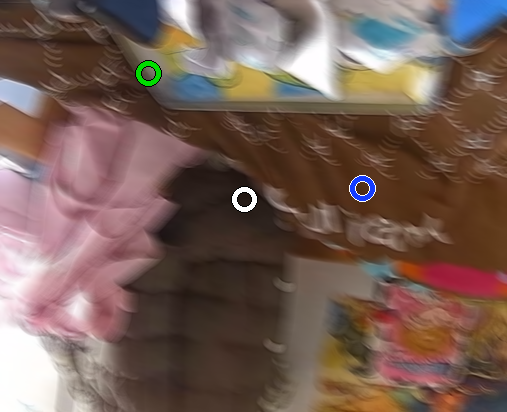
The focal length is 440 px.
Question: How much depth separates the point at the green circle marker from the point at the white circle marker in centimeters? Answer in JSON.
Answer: {"result_cm": 35.3}

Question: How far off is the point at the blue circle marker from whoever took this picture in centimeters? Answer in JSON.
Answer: {"result_cm": 65.9}

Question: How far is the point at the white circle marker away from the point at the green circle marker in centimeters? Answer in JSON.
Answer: {"result_cm": 40.1}

